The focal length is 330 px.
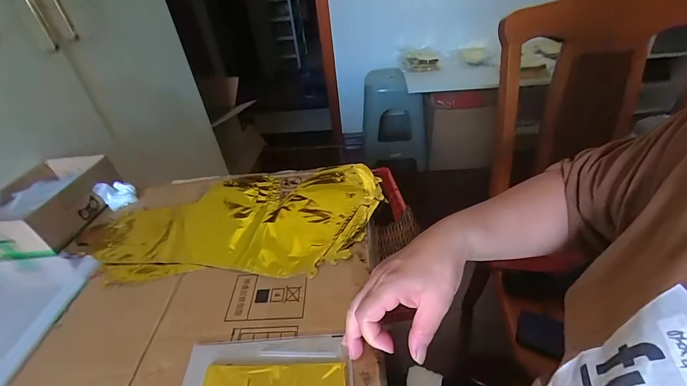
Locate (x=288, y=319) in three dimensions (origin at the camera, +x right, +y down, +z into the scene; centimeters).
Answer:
(-6.2, 14.2, 36.6)

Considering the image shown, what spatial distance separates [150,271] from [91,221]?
0.700ft

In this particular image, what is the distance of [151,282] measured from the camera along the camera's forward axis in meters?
0.422

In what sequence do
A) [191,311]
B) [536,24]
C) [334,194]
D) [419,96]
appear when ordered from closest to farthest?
[191,311], [334,194], [536,24], [419,96]

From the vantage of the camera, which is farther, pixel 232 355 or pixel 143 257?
pixel 143 257

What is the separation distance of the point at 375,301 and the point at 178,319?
238mm

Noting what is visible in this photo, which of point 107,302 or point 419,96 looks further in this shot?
point 419,96

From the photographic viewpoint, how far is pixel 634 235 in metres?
0.232

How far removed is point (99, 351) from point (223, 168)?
1.053 m

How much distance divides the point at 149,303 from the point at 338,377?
0.814ft

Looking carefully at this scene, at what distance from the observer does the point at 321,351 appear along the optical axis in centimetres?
33.2

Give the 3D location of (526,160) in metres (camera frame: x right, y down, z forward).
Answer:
(0.506, -0.089, 0.898)

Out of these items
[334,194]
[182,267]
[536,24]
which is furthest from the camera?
[536,24]

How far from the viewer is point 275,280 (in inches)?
16.11

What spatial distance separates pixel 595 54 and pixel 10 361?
49.10 inches

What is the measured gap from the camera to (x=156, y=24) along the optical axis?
1.147m

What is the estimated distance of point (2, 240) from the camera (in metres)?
0.478

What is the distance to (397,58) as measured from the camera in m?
2.276

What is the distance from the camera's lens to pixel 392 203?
3.375 ft

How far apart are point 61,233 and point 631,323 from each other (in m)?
0.700

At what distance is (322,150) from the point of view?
2.576 meters

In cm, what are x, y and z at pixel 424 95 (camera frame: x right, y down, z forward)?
(46.7, -55.7, 186.4)

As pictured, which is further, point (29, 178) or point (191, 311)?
point (29, 178)
